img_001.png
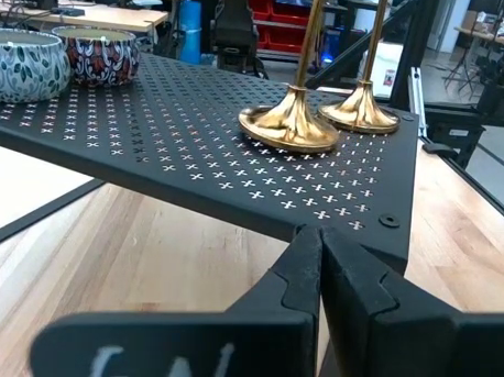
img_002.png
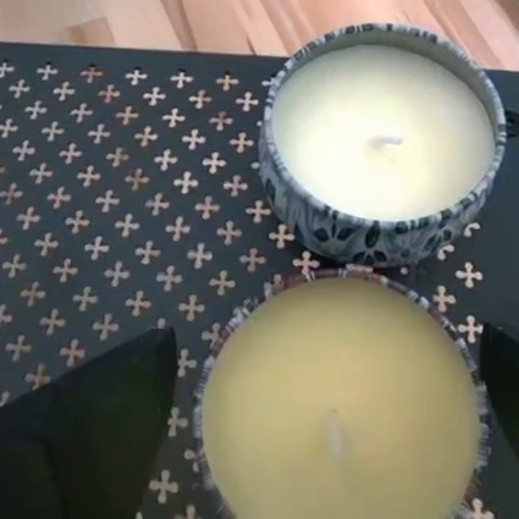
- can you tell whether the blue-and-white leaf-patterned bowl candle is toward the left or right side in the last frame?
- right
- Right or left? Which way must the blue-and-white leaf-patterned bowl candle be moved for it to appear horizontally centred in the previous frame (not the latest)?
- right
